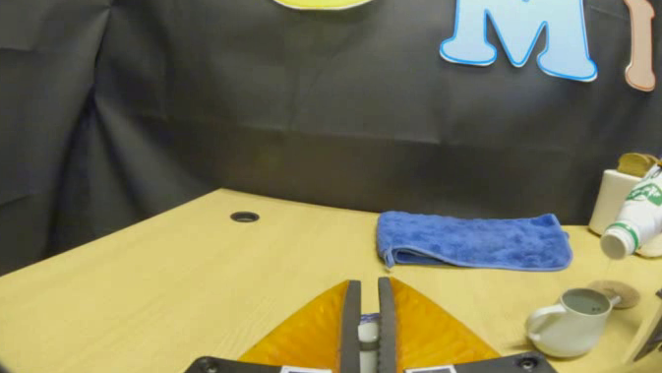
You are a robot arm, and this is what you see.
the folded blue cloth near [471, 242] range from camera: 508 millimetres.
the round brown coaster near [616, 288] z-depth: 319 millimetres.
the white teapot near [568, 324] vs point [240, 367] depth delta: 143 millimetres.
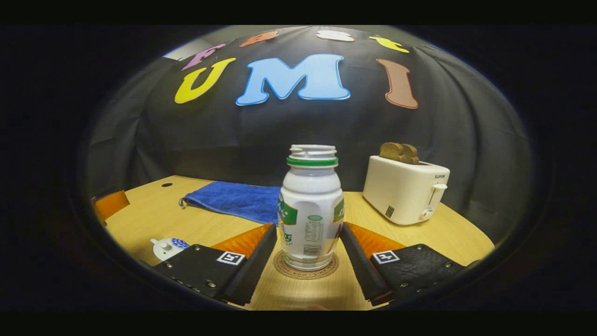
point [302, 160] range from camera: 100 millimetres.
point [214, 89] z-depth: 354 millimetres.
point [245, 102] vs point [320, 221] depth delta: 267 millimetres.
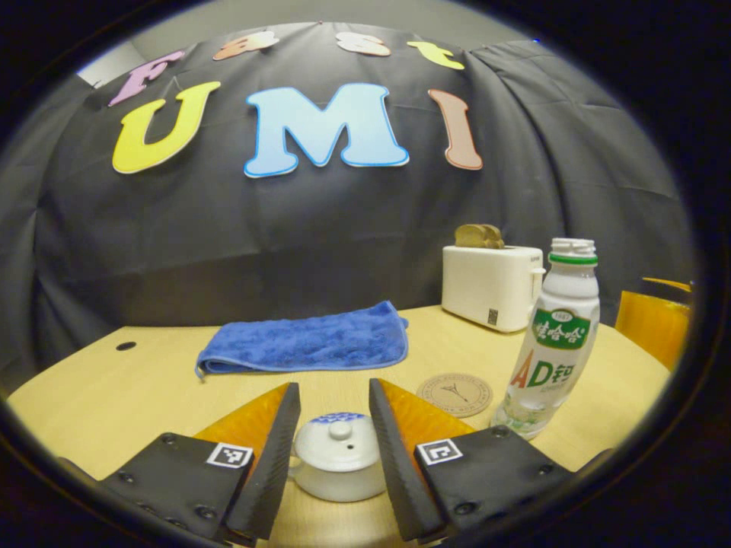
the wooden table near [159, 389] range from camera: 235 millimetres.
point [219, 375] z-depth: 313 millimetres.
point [502, 149] vs point [470, 364] depth delta: 262 millimetres.
